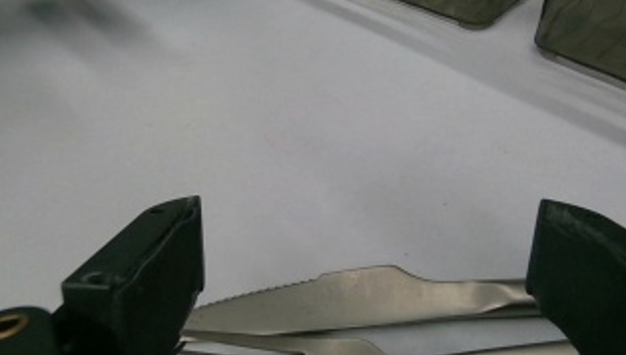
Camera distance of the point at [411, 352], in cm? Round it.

13 cm from the camera.

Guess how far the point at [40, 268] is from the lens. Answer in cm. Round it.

Close to 17 cm.

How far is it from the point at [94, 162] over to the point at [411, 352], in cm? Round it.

Looks like 17 cm.

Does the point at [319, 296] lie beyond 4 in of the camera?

Yes

